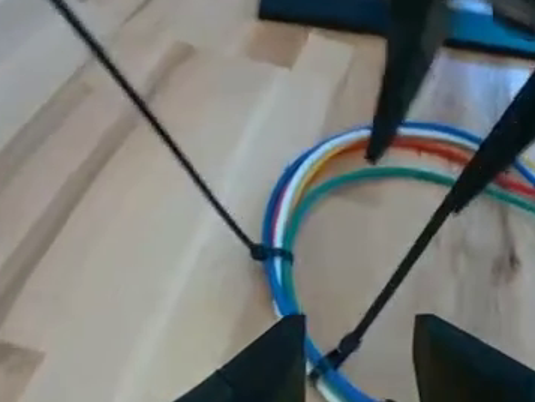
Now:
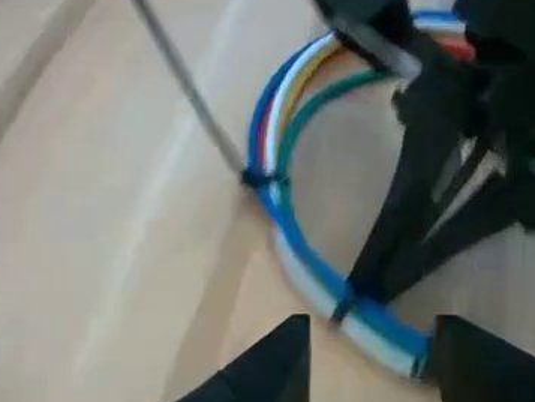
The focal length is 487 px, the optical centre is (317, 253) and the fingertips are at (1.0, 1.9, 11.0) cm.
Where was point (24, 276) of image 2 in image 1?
[72, 344]
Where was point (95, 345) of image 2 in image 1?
[126, 401]
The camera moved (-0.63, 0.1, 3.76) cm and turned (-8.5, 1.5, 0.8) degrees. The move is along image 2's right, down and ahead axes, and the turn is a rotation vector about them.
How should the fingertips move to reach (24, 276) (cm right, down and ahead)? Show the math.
Same point in image 1: (72, 344)
Lens distortion: small
Corrected for the turn = (72, 344) rotated by (8.5, -1.5, -0.8) degrees = (61, 275)
Shift in x = 61 - 24 = 37 px
Pixels from centre = 61 - 317 = -256 px
Depth = (focal length * move right - pixels from centre * move ahead) / shift = (487 * (-0.63) - (-256) * 3.76) / 37 = (-306.81 - (-962.56)) / 37 = 655.75 / 37 = 17.7 cm
Right of the camera = (x - centre x) * depth / focal length = (24 - 317) * 17.7 / 487 = -10.6 cm
Down from the camera = (y - centre y) * depth / focal length = (276 - 253) * 17.7 / 487 = 0.8 cm
From the fingertips = (right, down, depth) - fingertips = (-10.6, 0.8, 17.7) - (1.0, 1.9, 11.0) = (-11.6, -1.1, 6.7) cm
Between the fingers? no
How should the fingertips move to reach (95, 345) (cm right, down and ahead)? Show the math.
Same point in image 1: (126, 401)
Lens distortion: small
Corrected for the turn = (126, 401) rotated by (8.5, -1.5, -0.8) degrees = (119, 329)
Shift in x = 119 - 95 = 24 px
Pixels from centre = 119 - 317 = -198 px
Depth = (focal length * move right - pixels from centre * move ahead) / shift = (487 * (-0.63) - (-198) * 3.76) / 24 = (-306.81 - (-744.48)) / 24 = 437.67 / 24 = 18.2 cm
Right of the camera = (x - centre x) * depth / focal length = (95 - 317) * 18.2 / 487 = -8.3 cm
Down from the camera = (y - centre y) * depth / focal length = (345 - 253) * 18.2 / 487 = 3.4 cm
From the fingertips = (right, down, depth) - fingertips = (-8.3, 3.4, 18.2) - (1.0, 1.9, 11.0) = (-9.3, 1.5, 7.2) cm
Between the fingers? no
